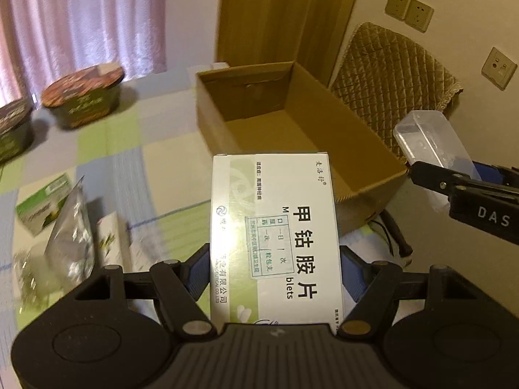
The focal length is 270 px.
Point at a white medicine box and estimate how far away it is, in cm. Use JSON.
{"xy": [276, 228], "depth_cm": 14.2}
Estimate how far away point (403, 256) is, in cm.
46.5
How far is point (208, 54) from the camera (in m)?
0.771
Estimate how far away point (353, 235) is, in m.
0.437
